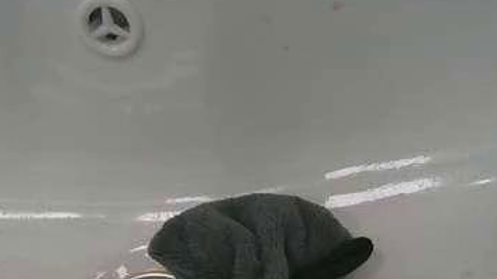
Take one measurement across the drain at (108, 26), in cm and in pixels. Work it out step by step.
Real size ≈ 2.6 cm
Endpoints: (80, 26), (141, 26)
Apparent size = 141 - 80 = 61 px
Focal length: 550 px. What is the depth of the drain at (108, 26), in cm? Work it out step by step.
Depth = focal length · real size / apparent size = 550 · 2.6 / 61 = 23.4 cm
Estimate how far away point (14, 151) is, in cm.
27.2
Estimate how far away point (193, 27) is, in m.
0.228
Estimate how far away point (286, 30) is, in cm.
22.6
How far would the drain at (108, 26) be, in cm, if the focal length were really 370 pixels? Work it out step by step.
Depth = focal length · real size / apparent size = 370 · 2.6 / 61 = 15.8 cm
